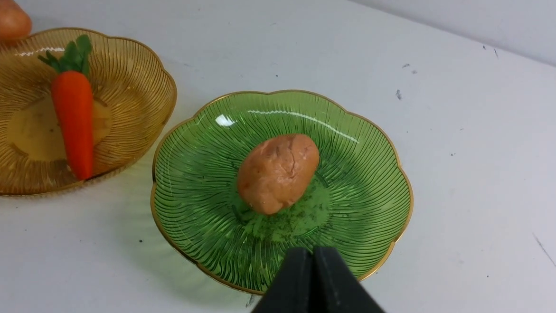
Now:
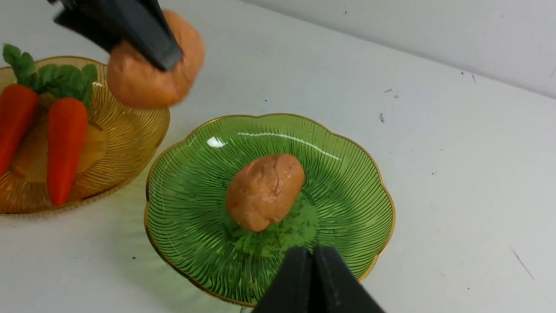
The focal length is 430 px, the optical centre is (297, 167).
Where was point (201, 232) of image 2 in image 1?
[210, 215]
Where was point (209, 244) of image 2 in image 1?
[218, 227]
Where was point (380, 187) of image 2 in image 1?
[396, 169]
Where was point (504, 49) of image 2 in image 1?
[530, 21]
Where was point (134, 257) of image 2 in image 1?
[140, 240]
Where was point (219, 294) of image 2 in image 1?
[228, 281]
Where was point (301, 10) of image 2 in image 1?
out of view
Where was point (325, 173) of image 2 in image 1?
[339, 154]
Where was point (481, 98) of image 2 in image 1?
[504, 74]
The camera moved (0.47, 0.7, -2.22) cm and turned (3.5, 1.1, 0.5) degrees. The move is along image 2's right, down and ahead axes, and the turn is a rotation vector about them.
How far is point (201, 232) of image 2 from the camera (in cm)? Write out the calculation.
Same point in image 1: (210, 215)
Lens distortion: small
Without the rotation = (210, 215) rotated by (-3.5, -1.1, -0.5) degrees = (201, 243)
Parallax in y = 243 - 232 = 11 px
Pixels from centre = 243 - 167 = 76 px
Depth = (focal length * move down - pixels from centre * move ahead) / parallax = (430 * 0.7 - 76 * (-2.22)) / 11 = (301 - (-168.72)) / 11 = 469.72 / 11 = 42.7 cm
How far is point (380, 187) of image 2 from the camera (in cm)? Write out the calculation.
Same point in image 1: (396, 169)
Lens distortion: small
Without the rotation = (396, 169) rotated by (-3.5, -1.1, -0.5) degrees = (388, 194)
Parallax in x = 388 - 380 = 8 px, too small to triangulate
Depth: about 46.6 cm
